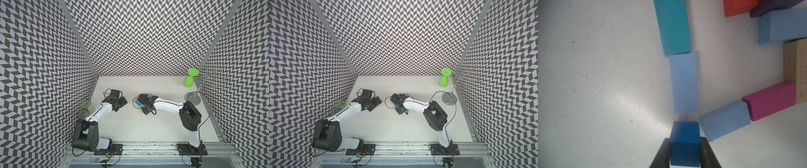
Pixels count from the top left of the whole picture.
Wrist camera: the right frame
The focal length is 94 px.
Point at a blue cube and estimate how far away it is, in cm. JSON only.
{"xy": [685, 144], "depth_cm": 8.2}
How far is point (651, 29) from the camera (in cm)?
9.9
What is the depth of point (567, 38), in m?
0.09
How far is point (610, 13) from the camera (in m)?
0.09
